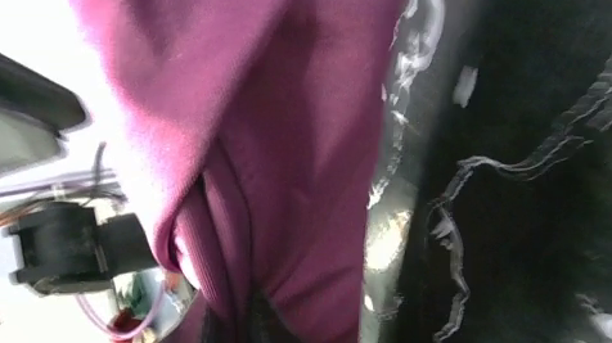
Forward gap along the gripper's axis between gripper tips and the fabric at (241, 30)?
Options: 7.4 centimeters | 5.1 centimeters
5.1 centimeters
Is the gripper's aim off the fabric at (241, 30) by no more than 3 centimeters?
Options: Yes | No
No
